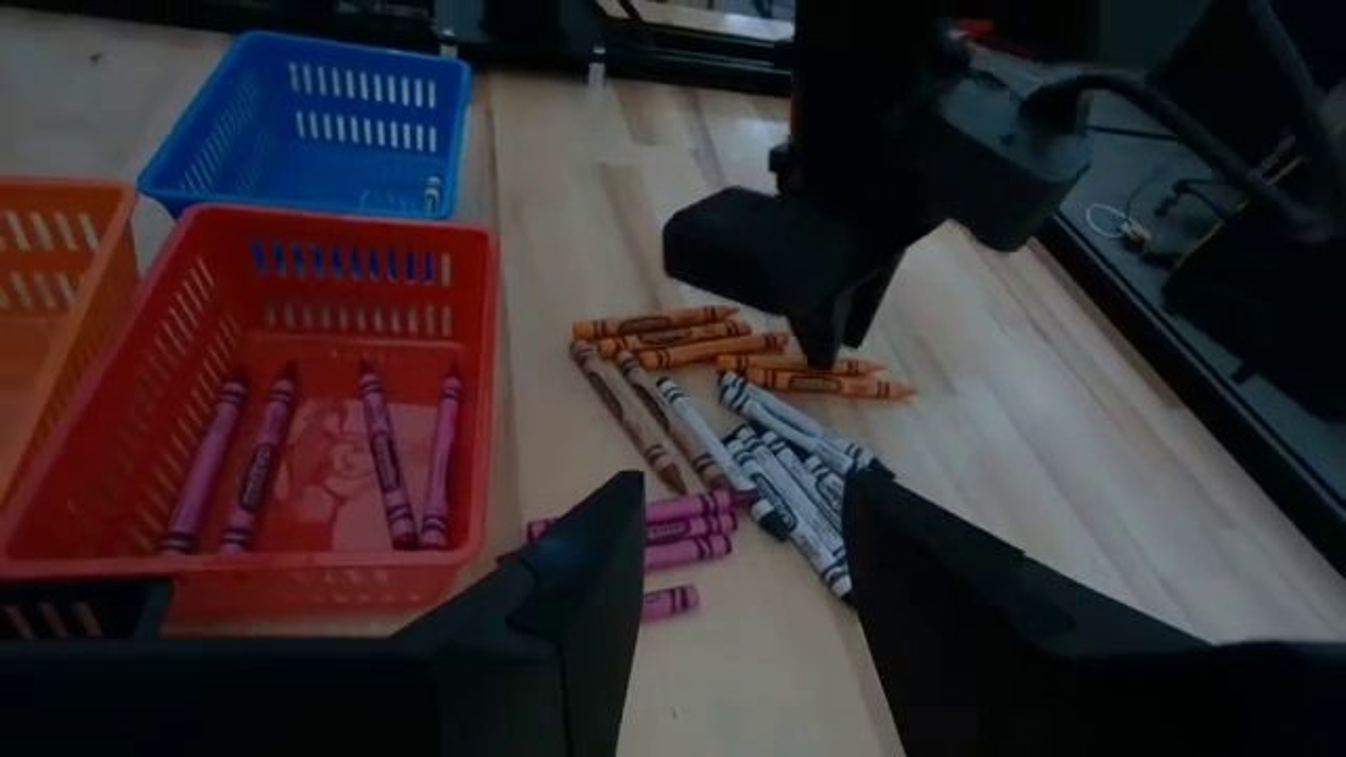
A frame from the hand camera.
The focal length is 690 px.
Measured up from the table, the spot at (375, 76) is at 4.4 centimetres.
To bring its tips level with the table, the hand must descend 14.1 centimetres.
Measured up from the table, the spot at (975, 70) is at 14.8 centimetres.
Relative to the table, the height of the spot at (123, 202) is 5.7 centimetres.
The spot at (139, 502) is 2.0 centimetres above the table.
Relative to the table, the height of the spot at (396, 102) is 3.2 centimetres.
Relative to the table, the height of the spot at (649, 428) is 0.0 centimetres.
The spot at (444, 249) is 4.8 centimetres above the table.
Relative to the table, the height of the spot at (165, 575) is 5.3 centimetres.
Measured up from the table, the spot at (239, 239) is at 4.6 centimetres.
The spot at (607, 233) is 0.0 centimetres above the table.
